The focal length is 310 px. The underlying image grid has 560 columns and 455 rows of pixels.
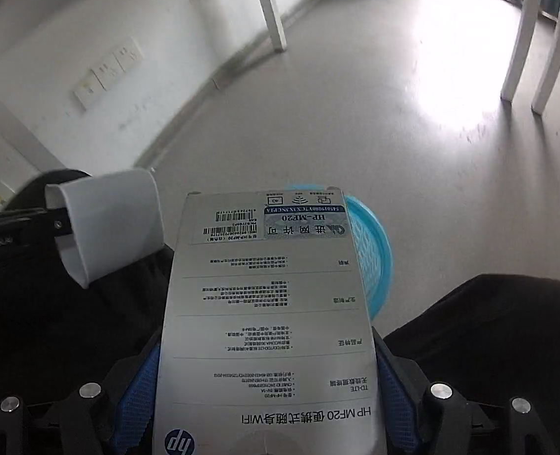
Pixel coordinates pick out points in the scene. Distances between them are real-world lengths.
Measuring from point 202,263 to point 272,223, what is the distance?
3.2 centimetres

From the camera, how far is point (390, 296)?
24.83 inches

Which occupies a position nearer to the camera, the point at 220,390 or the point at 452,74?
the point at 220,390

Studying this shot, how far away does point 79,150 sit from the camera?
2.266ft

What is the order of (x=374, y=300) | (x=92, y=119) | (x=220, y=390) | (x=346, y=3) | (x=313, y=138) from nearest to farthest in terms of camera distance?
1. (x=220, y=390)
2. (x=374, y=300)
3. (x=92, y=119)
4. (x=313, y=138)
5. (x=346, y=3)

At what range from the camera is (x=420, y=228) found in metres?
0.696

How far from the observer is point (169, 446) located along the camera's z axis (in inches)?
2.77

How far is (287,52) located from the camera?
1198 mm

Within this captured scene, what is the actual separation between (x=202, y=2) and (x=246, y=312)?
1.175 m

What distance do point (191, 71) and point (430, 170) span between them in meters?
0.863

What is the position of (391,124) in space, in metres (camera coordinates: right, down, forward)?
(0.353, -0.330, 0.880)

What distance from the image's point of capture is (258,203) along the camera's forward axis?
12.9cm

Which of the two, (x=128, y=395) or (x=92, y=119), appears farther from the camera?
(x=92, y=119)

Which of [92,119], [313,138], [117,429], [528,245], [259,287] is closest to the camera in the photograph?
[117,429]

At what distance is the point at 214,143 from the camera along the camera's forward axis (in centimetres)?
96.8

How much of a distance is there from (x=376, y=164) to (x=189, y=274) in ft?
2.595

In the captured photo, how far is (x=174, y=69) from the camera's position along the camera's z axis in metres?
0.895

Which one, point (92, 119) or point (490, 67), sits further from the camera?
point (490, 67)

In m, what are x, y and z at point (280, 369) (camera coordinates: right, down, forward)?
(0.001, 0.042, 0.084)

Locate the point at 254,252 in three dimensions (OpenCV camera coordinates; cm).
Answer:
(-1.0, 0.9, 11.3)

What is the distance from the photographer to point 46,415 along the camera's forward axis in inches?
2.13

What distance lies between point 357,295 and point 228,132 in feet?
3.161

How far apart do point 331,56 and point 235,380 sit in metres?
1.324
